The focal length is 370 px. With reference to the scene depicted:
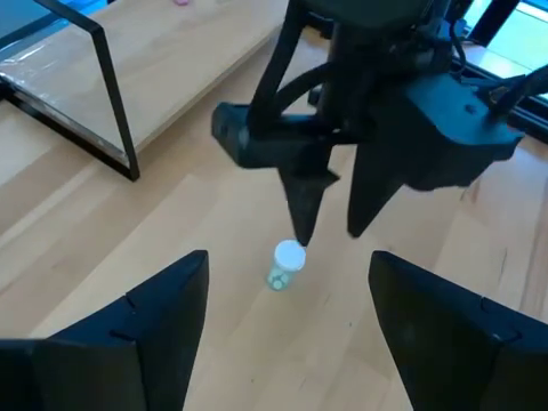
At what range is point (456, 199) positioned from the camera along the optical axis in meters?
0.47

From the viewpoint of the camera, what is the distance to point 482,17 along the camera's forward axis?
0.68 meters

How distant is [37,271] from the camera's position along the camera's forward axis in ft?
1.07

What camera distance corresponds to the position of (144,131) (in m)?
0.38

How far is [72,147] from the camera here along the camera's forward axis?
0.41m

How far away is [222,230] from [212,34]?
275mm

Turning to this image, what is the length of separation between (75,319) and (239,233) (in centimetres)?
17.0

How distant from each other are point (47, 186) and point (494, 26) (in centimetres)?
74.9

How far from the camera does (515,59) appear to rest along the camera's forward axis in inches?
25.97

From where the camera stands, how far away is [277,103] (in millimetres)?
191

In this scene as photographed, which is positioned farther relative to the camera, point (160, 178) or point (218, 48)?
point (218, 48)

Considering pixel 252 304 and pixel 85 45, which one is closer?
pixel 252 304

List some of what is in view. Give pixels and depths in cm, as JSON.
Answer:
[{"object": "white cap", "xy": [284, 265], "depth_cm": 31.0}]

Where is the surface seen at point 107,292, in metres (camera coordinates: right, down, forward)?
(-0.152, 0.080, 0.328)

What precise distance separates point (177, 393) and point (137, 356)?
27mm

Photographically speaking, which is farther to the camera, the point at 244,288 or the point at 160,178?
the point at 160,178

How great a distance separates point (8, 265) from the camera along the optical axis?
32.3 centimetres

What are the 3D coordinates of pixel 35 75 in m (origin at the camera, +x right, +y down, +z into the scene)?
(-0.263, -0.143, 0.392)
